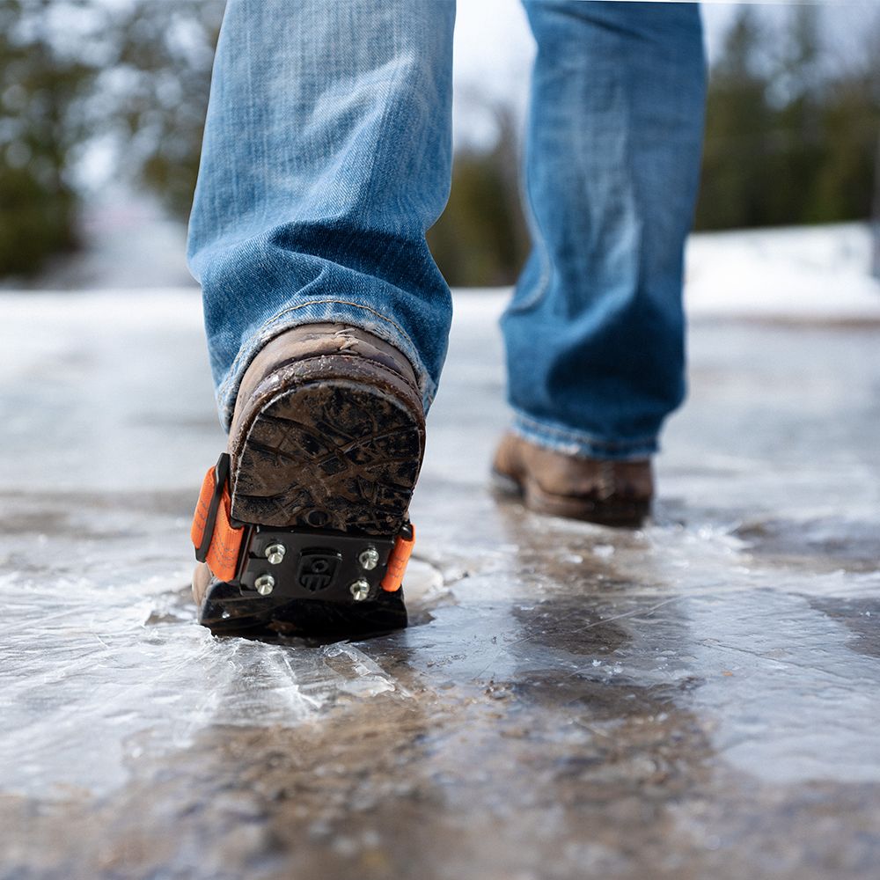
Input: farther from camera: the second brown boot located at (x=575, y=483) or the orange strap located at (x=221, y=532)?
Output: second brown boot
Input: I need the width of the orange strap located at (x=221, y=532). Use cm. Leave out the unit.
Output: 2.3
